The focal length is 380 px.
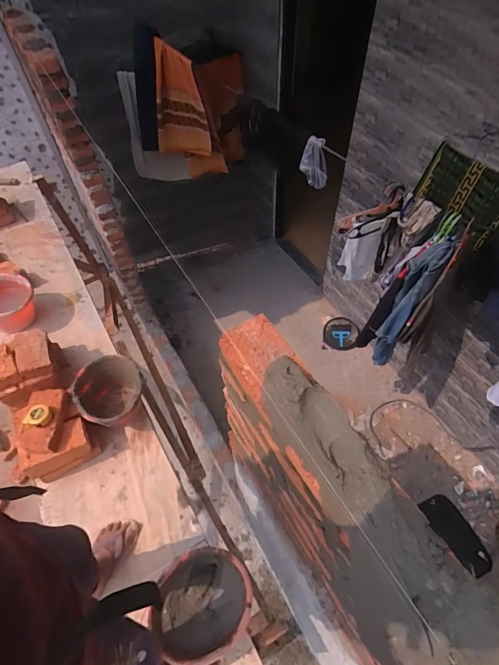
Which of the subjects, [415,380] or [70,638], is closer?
[70,638]

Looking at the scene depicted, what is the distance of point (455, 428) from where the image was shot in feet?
7.839

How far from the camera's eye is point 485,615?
0.408 m

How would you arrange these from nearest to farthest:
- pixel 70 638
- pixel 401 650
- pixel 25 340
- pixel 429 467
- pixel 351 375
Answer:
pixel 70 638
pixel 401 650
pixel 25 340
pixel 429 467
pixel 351 375

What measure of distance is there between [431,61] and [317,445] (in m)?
1.799

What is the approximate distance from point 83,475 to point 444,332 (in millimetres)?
1906

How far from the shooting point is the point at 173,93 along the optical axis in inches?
79.77

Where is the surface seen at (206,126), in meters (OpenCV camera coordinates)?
(-0.247, -1.183, 2.165)

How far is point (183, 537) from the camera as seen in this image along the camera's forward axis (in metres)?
1.151

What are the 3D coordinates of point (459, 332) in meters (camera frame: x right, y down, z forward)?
(1.157, -0.001, 2.062)

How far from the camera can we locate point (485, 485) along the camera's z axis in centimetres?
225.1

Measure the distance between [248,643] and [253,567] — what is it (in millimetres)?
1219

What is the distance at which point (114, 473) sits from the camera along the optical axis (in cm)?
125.3

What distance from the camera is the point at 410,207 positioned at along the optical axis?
1.464m

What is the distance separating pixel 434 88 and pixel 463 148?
0.287m

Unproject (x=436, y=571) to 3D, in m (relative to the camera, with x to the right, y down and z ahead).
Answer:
(0.221, 0.282, 0.441)

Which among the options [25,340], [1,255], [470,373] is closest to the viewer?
[25,340]

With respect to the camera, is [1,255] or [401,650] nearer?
[401,650]

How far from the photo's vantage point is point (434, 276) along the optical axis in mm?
1416

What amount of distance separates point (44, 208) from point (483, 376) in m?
2.688

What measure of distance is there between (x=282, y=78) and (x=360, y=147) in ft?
2.742

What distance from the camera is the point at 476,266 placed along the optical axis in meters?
1.494

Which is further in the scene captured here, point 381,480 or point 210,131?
point 210,131
